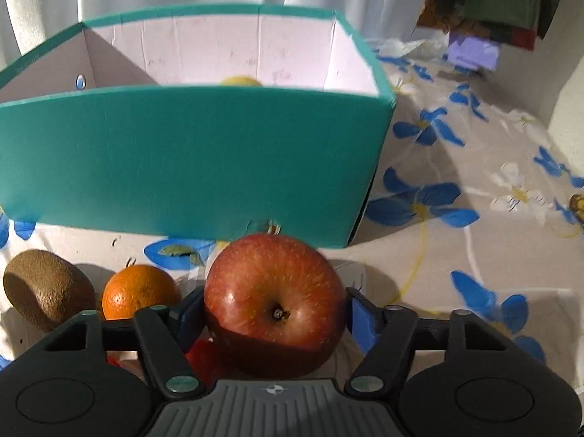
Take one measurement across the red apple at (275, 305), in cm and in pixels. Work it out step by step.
Real size ≈ 5.3 cm
Endpoints: (205, 305), (345, 305)
Apparent size = 345 − 205 = 140 px
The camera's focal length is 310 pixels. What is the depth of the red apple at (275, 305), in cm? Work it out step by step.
Depth = focal length × real size / apparent size = 310 × 5.3 / 140 = 11.7 cm
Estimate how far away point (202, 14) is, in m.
0.26
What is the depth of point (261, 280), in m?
0.11
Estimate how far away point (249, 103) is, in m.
0.12
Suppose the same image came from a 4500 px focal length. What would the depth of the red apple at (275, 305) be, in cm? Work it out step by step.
Depth = focal length × real size / apparent size = 4500 × 5.3 / 140 = 170.4 cm
